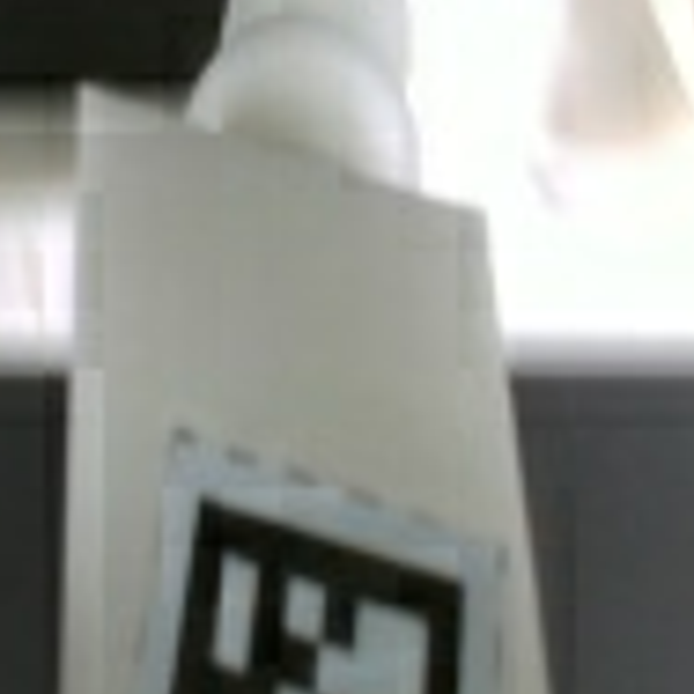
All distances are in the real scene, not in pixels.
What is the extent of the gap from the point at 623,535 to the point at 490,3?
0.09 meters

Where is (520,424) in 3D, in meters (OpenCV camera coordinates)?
(0.040, 0.010, 0.278)

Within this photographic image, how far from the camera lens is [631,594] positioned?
0.29 m

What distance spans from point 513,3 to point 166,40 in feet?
0.24

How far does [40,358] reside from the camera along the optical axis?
264mm

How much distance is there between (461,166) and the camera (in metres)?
0.24

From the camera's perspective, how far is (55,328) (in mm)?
230

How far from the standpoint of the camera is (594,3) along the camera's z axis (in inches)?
9.49

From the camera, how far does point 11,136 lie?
23.7 cm

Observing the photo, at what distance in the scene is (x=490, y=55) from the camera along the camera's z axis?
0.24 meters

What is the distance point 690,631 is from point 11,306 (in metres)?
0.17

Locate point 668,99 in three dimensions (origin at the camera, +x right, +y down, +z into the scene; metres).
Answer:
(0.065, -0.028, 0.246)

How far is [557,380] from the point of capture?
0.28 m

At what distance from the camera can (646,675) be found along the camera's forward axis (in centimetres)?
30.1

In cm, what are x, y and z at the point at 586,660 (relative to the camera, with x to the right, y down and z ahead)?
(5.9, 4.4, 29.8)

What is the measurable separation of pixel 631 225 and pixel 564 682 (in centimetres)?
8.5
